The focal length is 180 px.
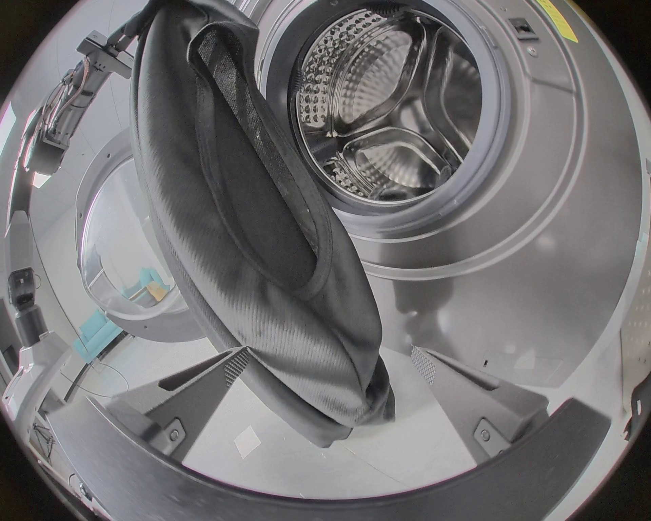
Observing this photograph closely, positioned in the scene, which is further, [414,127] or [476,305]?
[414,127]

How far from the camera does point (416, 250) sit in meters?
0.201

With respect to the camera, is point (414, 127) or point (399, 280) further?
point (414, 127)

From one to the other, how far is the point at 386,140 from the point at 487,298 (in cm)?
43.1

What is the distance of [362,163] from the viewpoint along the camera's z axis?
0.488 metres

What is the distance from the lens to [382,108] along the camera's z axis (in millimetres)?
344

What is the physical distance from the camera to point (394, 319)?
29.4cm

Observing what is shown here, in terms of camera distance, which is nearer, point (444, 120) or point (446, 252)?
point (446, 252)

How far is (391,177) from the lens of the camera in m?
0.450

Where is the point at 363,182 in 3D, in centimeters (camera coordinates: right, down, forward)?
(11.2, -23.4, 50.1)

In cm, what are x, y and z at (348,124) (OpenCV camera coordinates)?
(6.4, -39.4, 43.4)

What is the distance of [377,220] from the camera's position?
22.0 centimetres

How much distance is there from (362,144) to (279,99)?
0.300 meters

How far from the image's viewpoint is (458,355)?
22.7 centimetres

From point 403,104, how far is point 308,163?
281mm

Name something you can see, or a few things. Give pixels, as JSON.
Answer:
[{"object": "cloth", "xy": [271, 272]}]

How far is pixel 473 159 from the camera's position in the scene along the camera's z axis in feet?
0.355

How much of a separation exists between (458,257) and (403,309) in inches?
5.18
